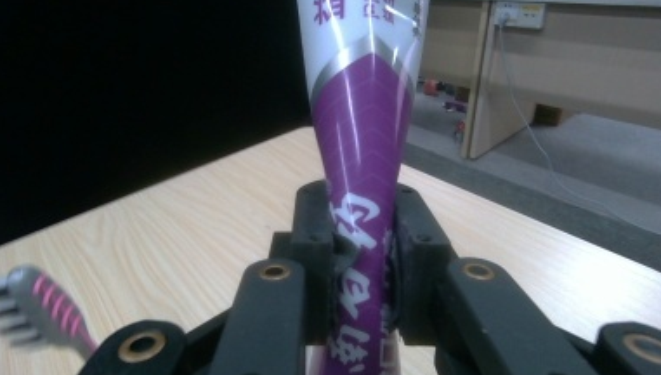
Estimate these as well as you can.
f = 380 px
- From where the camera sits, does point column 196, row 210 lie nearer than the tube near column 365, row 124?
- No
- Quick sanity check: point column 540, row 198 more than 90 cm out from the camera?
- Yes
